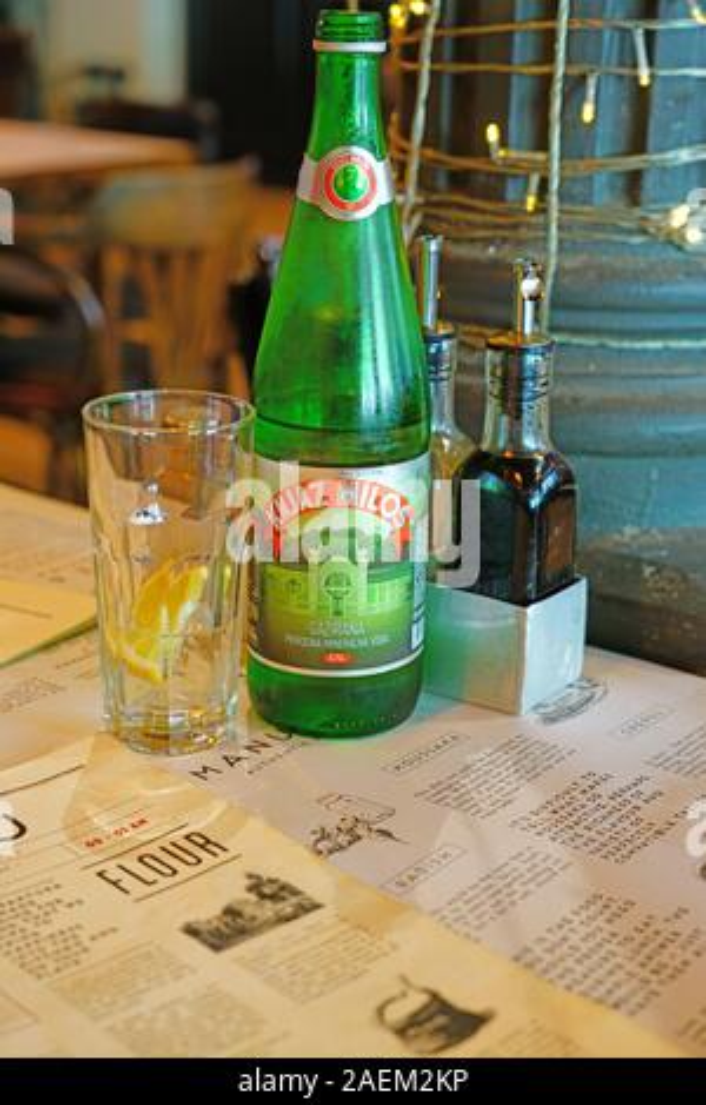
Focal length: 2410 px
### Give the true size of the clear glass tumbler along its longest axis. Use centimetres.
15 centimeters.

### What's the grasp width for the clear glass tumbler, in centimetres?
6 centimeters.

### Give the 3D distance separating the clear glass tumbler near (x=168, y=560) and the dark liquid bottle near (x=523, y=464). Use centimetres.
15 centimeters.

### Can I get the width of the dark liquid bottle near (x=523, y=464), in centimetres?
4 centimeters.

